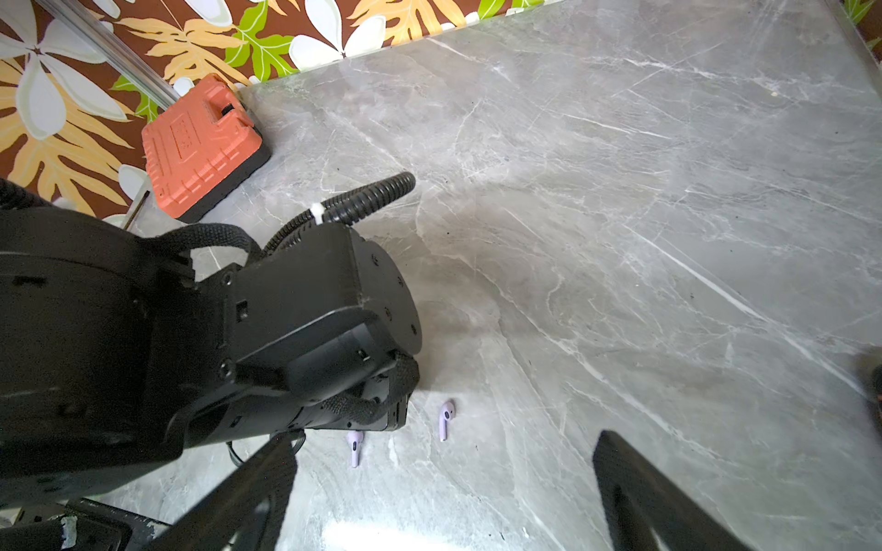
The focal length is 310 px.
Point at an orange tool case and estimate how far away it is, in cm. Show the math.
Location: (206, 148)
Edges: (153, 189), (245, 112)
Span in the image = √((245 - 153)² + (189 - 112)²) = 120 px
True span ≈ 19.2 cm
Distance from the camera = focal length × true span / span in the image = 310 × 19.2 / 120 = 49.6 cm
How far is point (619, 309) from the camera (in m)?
0.292
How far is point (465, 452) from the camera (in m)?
0.284
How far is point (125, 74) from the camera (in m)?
0.682
